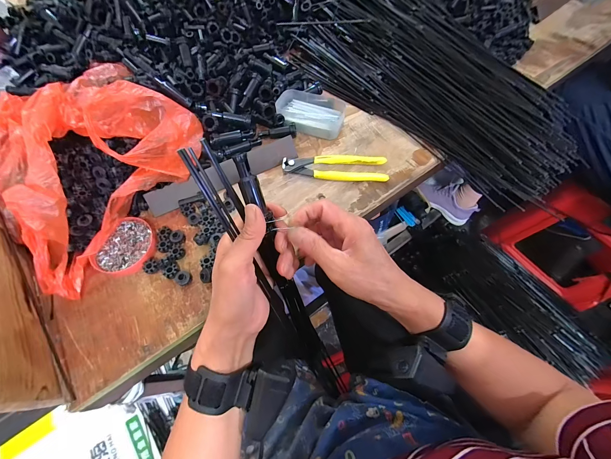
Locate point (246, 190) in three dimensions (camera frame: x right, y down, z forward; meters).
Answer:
(-0.053, -0.035, 0.235)

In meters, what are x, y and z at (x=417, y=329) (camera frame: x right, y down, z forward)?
(0.109, 0.098, 0.256)

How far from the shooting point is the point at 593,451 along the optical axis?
0.192 meters

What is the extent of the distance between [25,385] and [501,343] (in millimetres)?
480

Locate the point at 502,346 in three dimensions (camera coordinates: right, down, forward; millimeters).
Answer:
(203, 121, 271)

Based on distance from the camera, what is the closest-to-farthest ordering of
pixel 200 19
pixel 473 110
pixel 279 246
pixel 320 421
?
1. pixel 279 246
2. pixel 320 421
3. pixel 473 110
4. pixel 200 19

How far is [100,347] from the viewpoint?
12.27 inches

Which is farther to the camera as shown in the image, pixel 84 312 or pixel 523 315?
pixel 523 315

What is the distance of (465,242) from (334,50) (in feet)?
2.617

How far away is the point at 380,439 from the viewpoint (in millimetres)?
323

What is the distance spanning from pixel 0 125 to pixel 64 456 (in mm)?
1124

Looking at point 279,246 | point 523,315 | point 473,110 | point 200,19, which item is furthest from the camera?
point 523,315

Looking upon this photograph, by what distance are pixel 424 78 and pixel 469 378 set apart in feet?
1.583

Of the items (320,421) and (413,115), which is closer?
(320,421)

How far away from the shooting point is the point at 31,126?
299 mm

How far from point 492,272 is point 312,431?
2.828 ft

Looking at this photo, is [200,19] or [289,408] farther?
[200,19]

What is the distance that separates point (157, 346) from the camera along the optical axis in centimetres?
30.9

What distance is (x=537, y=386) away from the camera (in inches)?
10.15

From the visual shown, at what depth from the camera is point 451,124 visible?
443 millimetres

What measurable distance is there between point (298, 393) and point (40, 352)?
31.9cm

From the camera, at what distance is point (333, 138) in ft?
1.527

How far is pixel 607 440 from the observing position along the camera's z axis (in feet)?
0.623
